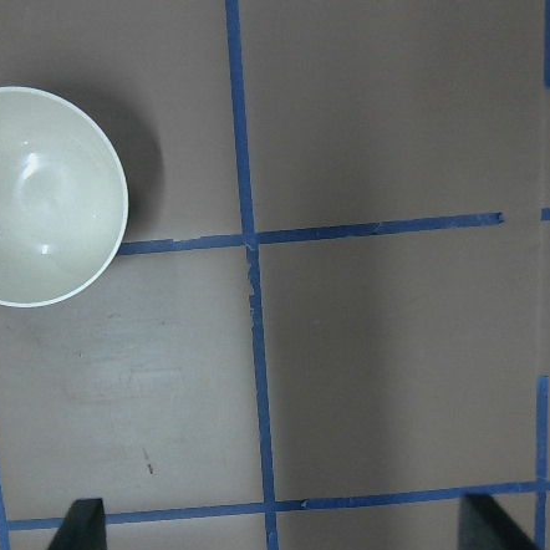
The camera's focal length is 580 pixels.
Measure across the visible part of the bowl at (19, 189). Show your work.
True size ≈ 15.3 cm
Edges: (19, 87), (19, 306)
Size in pixels = 306 - 87 = 219 px
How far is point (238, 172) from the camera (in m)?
0.466
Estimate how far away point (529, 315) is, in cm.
48.5
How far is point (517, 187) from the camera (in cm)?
46.6
